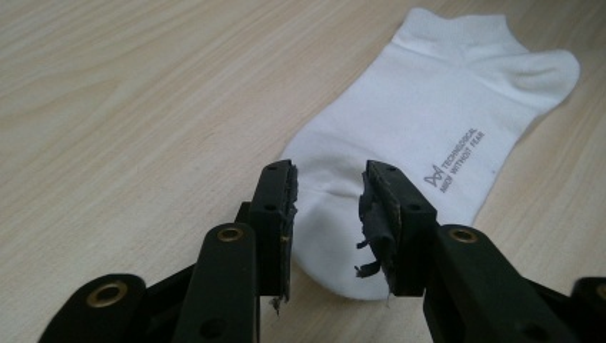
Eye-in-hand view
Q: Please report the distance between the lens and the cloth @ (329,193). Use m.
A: Maybe 0.122 m.
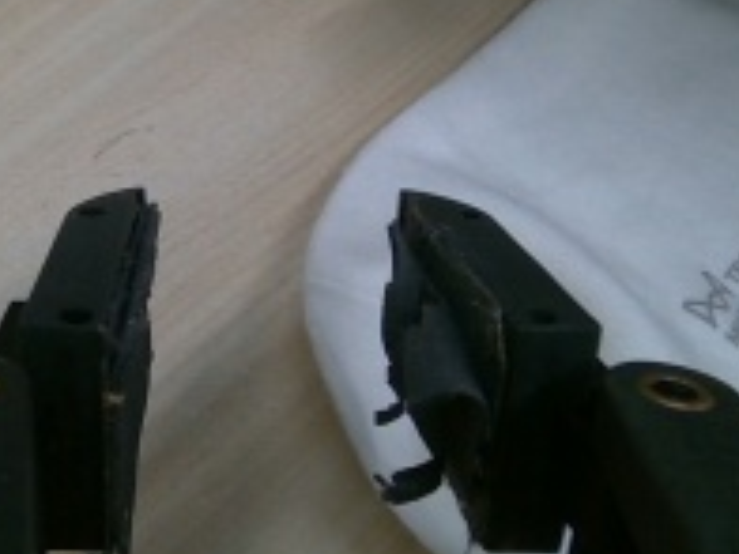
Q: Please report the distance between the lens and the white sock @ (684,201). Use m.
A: Maybe 0.165 m.
